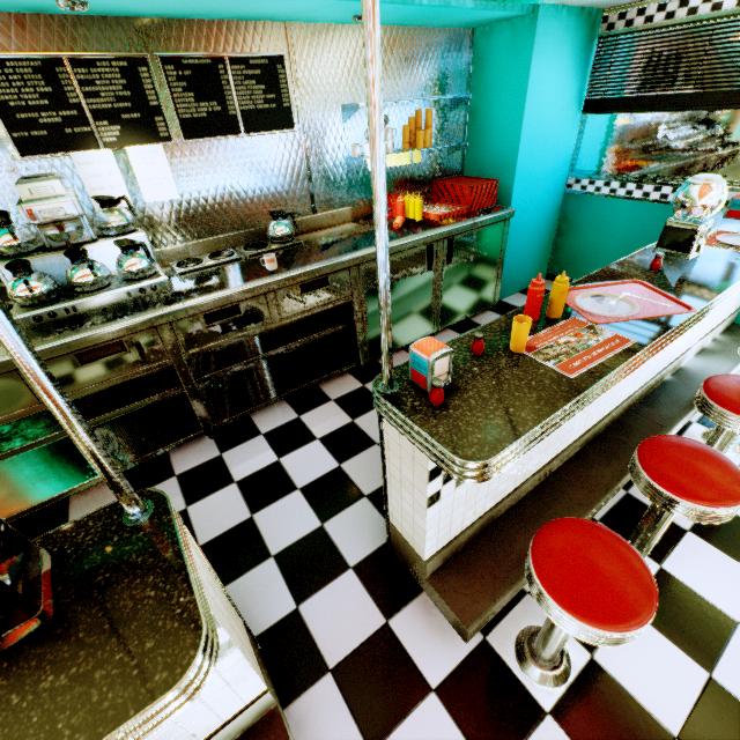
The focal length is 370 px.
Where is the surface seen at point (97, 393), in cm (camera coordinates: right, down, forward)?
(-199, 17, 270)

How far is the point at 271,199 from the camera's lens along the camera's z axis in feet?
10.6

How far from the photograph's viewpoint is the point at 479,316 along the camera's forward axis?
437 cm

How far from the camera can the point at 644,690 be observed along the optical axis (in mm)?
1578

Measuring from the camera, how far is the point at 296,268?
2768 mm

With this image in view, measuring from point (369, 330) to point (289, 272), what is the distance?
0.99 meters

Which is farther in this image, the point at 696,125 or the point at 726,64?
the point at 696,125

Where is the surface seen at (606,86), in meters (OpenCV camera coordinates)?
(2.38, -2.86, 3.72)

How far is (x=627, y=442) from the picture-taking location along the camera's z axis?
8.17 feet

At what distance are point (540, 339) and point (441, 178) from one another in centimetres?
318

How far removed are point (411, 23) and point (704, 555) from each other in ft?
14.4

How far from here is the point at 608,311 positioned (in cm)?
190

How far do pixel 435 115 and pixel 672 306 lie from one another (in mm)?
3106

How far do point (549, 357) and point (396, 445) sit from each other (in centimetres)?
78

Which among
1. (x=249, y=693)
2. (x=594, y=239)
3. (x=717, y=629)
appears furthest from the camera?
(x=594, y=239)

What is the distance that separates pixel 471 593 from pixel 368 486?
93cm

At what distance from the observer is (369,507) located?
2.39 m

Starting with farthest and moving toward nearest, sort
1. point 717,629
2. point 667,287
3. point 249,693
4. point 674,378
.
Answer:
point 674,378 → point 667,287 → point 717,629 → point 249,693

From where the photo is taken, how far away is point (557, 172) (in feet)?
13.9

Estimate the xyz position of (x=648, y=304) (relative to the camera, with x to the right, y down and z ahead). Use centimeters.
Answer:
(146, -34, 195)

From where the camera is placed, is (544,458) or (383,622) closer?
(383,622)

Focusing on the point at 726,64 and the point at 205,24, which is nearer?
the point at 205,24

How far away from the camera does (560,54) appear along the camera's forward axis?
3.47 m
